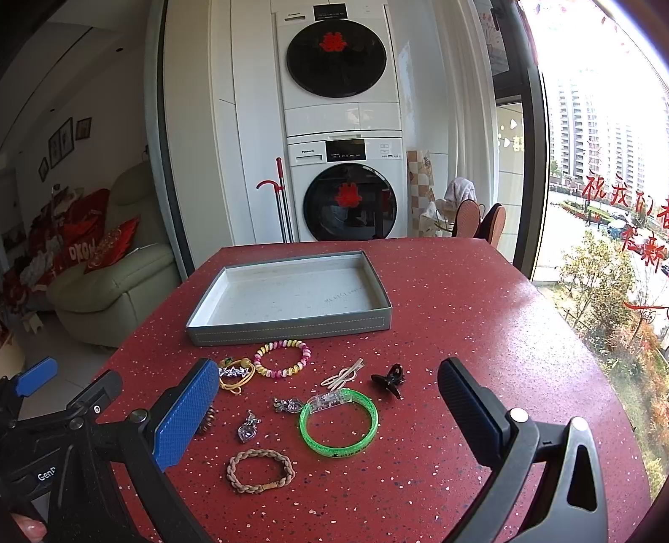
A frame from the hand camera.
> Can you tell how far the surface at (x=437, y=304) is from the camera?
15in
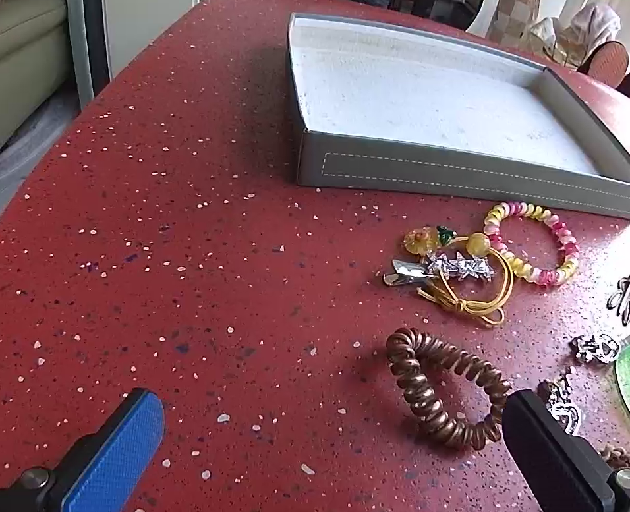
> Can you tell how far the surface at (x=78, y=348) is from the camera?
6in
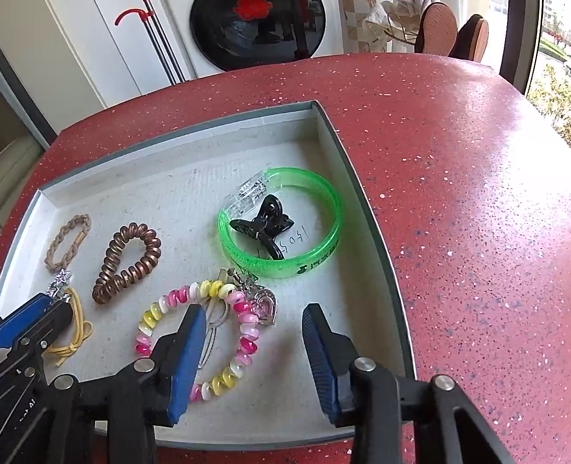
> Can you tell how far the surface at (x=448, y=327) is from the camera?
5in
